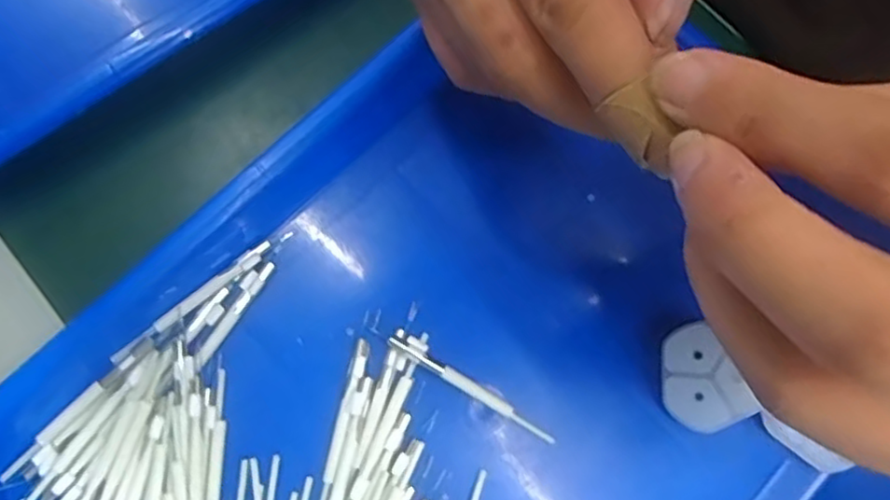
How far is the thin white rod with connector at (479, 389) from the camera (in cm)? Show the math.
Opposite edges: (393, 337), (554, 442)
Physical span ~ 7.2 cm
Apparent span = sqrt((554 - 393)**2 + (442 - 337)**2) = 192 px
Focal length ~ 670 px
Depth = focal length * physical span / apparent span = 670 * 7.2 / 192 = 25.1 cm
